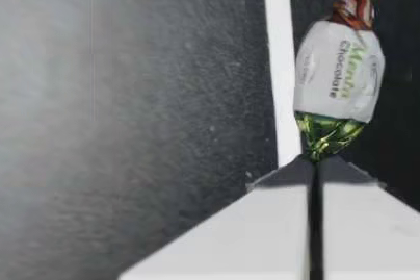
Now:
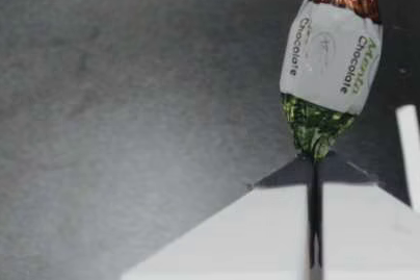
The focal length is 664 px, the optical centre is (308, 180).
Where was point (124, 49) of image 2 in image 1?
out of view
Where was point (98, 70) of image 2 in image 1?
out of view
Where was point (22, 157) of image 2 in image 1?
out of view
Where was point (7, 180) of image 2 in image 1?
out of view
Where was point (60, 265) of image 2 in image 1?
out of view
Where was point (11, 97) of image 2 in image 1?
out of view
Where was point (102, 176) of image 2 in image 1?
out of view
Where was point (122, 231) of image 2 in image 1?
out of view
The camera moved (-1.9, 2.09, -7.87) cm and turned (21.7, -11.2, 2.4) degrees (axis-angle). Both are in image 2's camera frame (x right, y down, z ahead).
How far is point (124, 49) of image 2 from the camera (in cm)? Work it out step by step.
Same point in image 1: out of view, so can't triangulate
Depth ≈ 39.6 cm
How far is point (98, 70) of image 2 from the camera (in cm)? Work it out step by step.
Same point in image 1: out of view, so can't triangulate
Depth ≈ 39.6 cm
